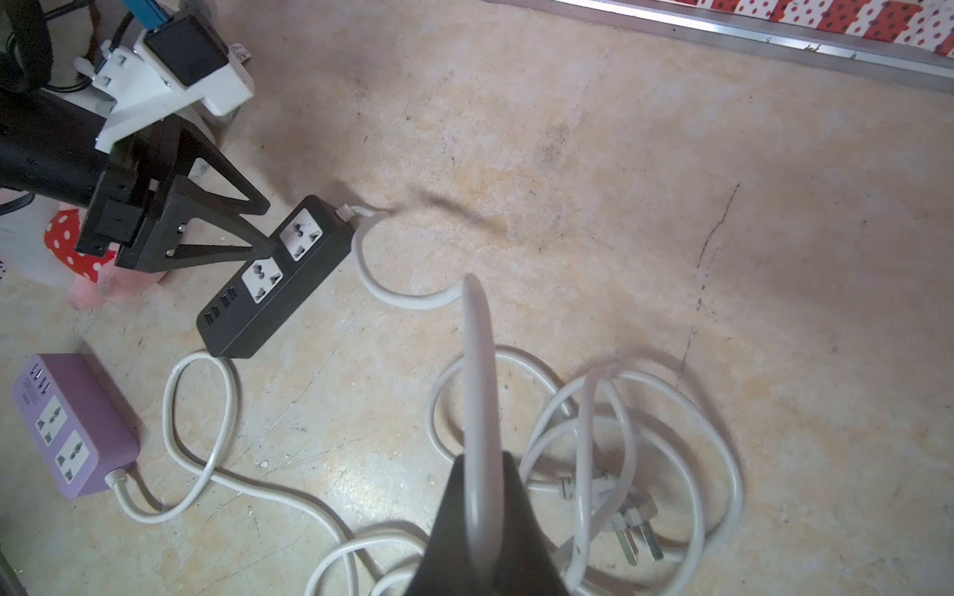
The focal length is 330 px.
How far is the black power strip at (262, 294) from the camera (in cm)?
29.1
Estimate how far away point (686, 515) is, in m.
0.217
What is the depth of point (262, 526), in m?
0.288
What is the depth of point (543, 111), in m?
0.294
